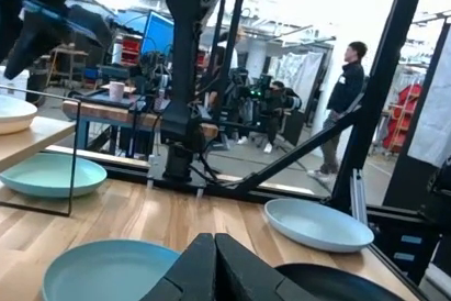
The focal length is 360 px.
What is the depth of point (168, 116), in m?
0.715
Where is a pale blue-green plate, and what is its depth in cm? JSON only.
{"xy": [26, 173], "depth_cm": 67.1}
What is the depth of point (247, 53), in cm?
445.3
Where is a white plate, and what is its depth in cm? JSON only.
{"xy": [327, 230], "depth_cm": 68.8}
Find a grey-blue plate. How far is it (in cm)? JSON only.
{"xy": [102, 276], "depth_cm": 42.1}
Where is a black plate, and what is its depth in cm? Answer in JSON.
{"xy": [347, 290], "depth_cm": 46.8}
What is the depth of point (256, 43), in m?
4.417
